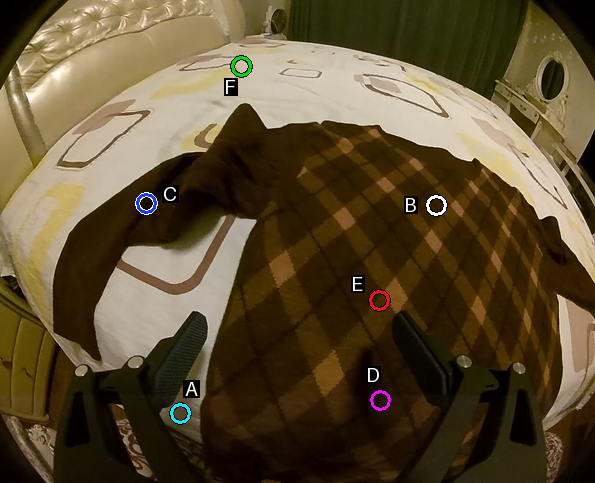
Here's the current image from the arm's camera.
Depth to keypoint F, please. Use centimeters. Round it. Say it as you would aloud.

Fifty centimetres.

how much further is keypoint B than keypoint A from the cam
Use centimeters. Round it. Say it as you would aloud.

Ten centimetres.

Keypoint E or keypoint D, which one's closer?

Keypoint D.

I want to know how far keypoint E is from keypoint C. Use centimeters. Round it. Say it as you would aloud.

Twenty centimetres.

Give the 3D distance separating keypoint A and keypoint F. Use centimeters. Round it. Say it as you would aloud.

Seventy-seven centimetres.

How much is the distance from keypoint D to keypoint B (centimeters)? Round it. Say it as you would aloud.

Eighteen centimetres.

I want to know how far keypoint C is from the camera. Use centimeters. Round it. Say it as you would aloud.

Sixteen centimetres.

